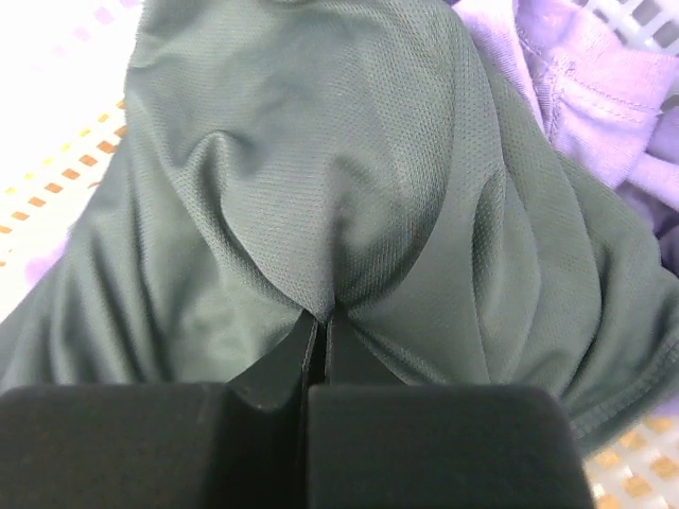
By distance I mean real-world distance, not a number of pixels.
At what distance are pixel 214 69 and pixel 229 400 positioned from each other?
134mm

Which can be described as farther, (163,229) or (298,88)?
(163,229)

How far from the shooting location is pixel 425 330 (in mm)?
122

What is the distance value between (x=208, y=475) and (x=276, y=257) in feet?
0.29

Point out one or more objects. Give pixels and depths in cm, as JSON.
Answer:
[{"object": "grey shirt", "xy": [318, 159], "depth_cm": 11.7}]

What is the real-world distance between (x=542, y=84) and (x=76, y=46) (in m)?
0.17

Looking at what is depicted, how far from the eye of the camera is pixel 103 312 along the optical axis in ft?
0.48

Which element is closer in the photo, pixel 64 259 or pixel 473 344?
pixel 473 344

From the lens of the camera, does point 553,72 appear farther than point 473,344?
Yes

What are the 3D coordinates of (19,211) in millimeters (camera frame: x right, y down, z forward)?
(-151, -21, 193)

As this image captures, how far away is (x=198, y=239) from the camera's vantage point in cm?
15.0

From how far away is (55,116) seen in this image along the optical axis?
0.544 ft

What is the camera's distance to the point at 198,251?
15.1 cm

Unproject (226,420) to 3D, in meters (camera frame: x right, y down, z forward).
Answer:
(-0.011, 0.015, 0.038)

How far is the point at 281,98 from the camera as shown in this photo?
128 mm

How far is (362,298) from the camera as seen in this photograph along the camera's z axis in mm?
127

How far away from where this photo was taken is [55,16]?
0.14 m

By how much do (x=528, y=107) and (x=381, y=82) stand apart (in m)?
0.05
